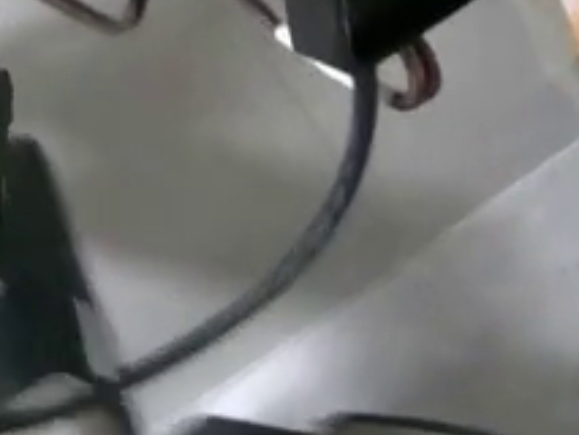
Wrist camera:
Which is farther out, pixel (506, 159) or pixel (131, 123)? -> pixel (506, 159)
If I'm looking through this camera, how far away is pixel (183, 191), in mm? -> 742
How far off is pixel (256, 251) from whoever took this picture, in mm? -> 812
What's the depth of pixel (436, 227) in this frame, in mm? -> 853
